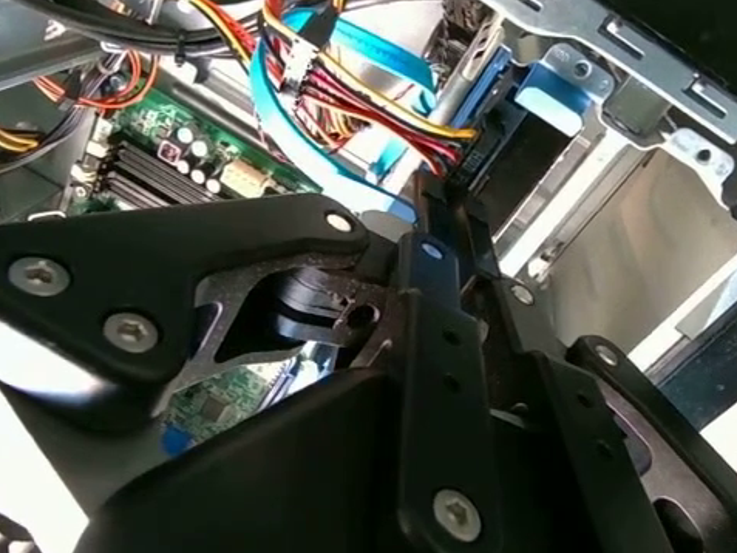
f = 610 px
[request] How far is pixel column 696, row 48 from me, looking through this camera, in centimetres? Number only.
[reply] 11.3
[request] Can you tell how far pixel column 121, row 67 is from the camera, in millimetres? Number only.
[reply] 301
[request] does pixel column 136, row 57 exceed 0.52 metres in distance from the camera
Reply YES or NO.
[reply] NO
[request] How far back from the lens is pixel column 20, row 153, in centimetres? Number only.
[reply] 32.5
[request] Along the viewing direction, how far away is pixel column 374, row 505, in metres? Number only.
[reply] 0.069
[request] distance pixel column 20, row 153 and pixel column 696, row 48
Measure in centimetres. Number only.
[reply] 32.4
